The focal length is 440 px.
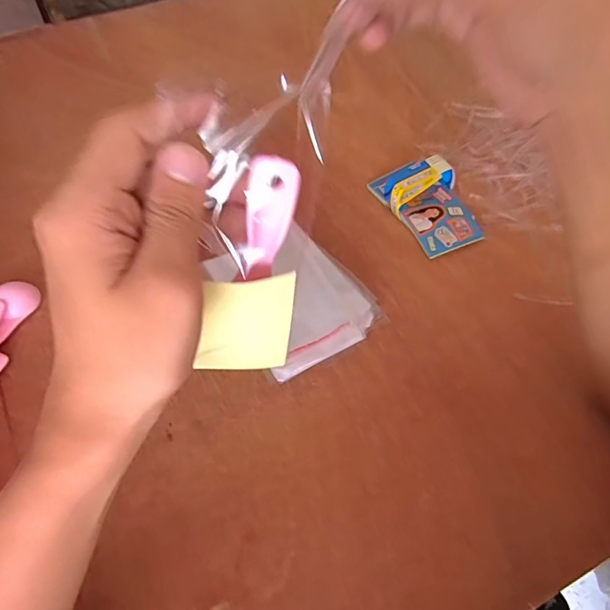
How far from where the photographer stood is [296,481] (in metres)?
0.294

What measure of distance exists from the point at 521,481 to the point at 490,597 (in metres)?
0.081

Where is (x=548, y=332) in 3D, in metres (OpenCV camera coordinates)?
(0.199, 0.023, 0.337)

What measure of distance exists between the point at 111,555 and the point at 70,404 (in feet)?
0.554

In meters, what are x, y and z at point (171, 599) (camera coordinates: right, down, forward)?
(-0.083, 0.185, 0.261)

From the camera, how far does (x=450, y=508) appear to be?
0.278 meters

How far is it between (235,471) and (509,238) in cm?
31.2

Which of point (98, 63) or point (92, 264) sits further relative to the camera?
point (98, 63)

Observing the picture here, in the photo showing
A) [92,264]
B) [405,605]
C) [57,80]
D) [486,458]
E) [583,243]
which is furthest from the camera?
[57,80]

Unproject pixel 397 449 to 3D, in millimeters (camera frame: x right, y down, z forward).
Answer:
(69, 106, 303)

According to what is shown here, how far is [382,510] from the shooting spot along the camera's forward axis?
279 mm

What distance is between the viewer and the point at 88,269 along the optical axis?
0.164 metres

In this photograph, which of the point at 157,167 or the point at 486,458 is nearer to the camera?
the point at 157,167

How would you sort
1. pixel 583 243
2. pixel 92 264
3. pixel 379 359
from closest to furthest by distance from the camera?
pixel 92 264 → pixel 583 243 → pixel 379 359

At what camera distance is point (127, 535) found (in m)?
0.286

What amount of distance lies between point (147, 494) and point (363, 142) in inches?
15.75

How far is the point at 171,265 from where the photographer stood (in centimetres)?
16.9

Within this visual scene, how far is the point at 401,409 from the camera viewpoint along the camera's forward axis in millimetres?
320

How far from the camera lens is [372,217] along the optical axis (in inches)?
17.10

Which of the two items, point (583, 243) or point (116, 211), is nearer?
point (116, 211)

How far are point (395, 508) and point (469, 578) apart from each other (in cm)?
6.4

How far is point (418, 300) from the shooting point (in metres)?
0.375

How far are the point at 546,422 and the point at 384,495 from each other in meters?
0.135
